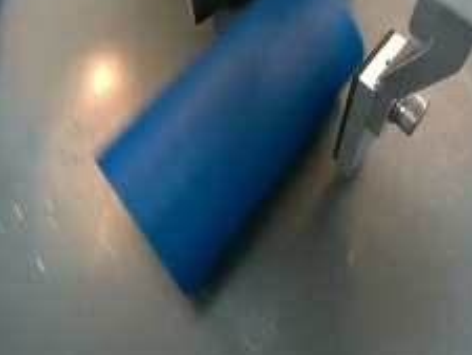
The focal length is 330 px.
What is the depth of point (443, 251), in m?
0.119
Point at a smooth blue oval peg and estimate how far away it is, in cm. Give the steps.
Position in the image: (191, 169)
Edge pixels: (141, 228), (349, 15)
Apparent size = √((349 - 141)² + (228 - 15)²) = 298 px
Real size ≈ 9.7 cm
Distance = focal length × real size / apparent size = 330 × 9.7 / 298 = 10.7 cm
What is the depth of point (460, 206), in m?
0.126
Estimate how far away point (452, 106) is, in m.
0.147
